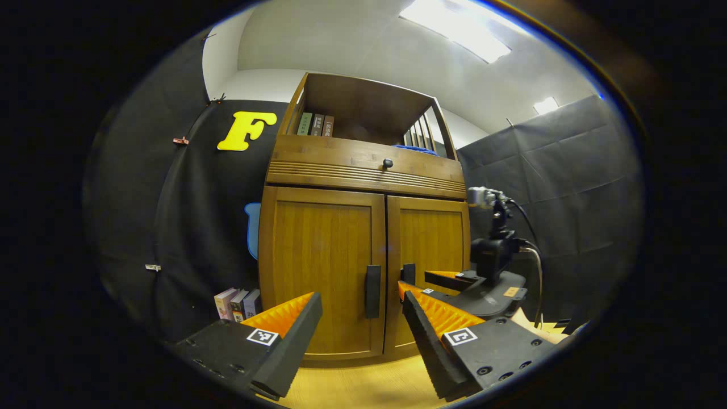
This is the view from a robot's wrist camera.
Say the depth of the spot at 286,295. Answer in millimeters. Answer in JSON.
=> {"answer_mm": 320}
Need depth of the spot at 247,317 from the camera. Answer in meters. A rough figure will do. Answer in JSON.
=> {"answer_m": 0.36}
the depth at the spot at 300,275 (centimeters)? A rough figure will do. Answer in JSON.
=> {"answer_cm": 34}
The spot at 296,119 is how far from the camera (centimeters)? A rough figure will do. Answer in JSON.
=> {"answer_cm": 62}
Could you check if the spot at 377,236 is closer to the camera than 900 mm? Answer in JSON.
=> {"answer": true}
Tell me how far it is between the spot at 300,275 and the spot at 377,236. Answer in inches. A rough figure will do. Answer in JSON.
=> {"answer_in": 8}
